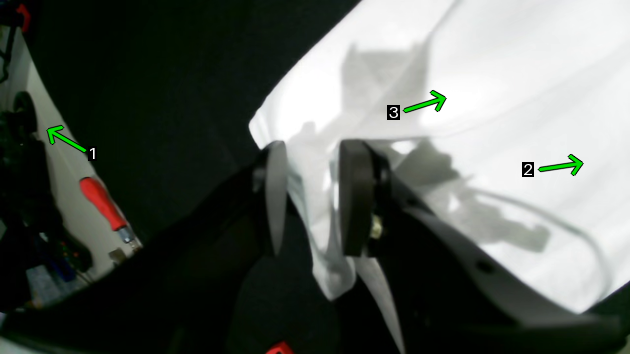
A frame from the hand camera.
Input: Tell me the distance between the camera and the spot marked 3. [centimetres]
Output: about 13 centimeters
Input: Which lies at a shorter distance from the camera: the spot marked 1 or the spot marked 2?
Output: the spot marked 2
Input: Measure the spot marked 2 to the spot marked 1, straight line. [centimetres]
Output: about 56 centimeters
